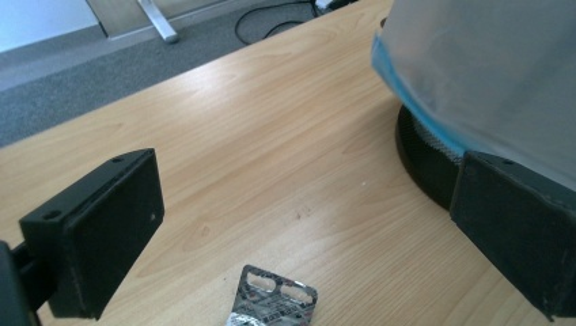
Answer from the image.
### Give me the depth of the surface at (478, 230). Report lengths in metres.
0.083 metres

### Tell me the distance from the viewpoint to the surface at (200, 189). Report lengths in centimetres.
28.3 centimetres

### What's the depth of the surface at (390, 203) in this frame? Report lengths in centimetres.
27.8 centimetres

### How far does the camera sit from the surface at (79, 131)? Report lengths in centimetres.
32.0 centimetres

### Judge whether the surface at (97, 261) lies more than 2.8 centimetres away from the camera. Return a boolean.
True

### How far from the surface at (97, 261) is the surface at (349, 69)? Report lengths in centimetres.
37.0 centimetres

